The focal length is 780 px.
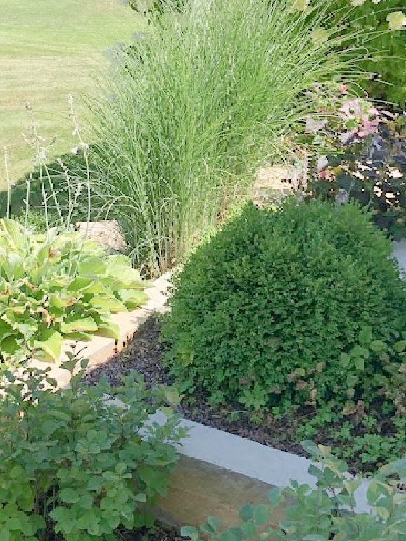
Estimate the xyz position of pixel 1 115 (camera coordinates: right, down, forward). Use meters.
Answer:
(-1.59, -1.22, 6.01)

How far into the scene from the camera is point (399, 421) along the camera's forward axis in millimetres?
2035

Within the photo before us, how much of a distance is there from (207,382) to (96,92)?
5.99ft

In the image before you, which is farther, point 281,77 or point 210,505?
point 281,77

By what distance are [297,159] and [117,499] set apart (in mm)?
2215

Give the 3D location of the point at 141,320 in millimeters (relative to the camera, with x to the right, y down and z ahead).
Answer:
(-215, 172, 2701)

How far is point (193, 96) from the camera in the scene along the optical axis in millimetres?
3097

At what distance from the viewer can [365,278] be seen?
2.21 metres

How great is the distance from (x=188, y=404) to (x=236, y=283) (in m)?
0.36

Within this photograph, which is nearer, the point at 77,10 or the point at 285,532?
the point at 285,532

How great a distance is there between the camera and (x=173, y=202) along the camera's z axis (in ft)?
10.2

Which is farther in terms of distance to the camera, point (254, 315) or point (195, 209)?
point (195, 209)

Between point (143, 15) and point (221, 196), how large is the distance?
148 centimetres

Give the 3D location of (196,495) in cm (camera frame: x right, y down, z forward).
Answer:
(-2, 54, 192)

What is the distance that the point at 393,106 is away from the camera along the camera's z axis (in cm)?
454

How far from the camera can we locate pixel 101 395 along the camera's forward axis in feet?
6.07

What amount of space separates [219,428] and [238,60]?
1.82m

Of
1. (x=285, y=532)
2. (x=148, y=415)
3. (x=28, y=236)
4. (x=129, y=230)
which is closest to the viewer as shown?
(x=285, y=532)

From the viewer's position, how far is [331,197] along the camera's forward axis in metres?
3.21

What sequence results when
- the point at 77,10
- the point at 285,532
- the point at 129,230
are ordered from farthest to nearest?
the point at 77,10
the point at 129,230
the point at 285,532

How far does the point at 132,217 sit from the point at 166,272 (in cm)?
28

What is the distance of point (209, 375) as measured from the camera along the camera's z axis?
7.38 feet

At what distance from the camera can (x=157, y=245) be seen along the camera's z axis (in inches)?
128
